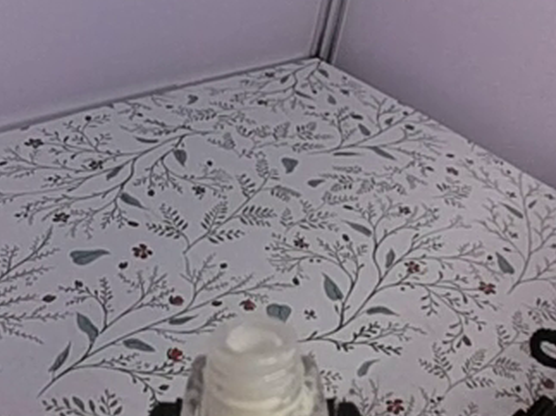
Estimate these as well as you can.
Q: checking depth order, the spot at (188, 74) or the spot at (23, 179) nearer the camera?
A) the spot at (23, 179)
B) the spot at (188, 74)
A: A
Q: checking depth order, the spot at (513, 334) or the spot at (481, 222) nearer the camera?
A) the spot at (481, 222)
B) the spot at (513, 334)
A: B
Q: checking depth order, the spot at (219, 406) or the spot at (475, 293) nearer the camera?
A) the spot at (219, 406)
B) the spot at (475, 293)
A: A
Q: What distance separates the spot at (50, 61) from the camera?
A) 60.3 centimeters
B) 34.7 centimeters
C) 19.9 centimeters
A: A
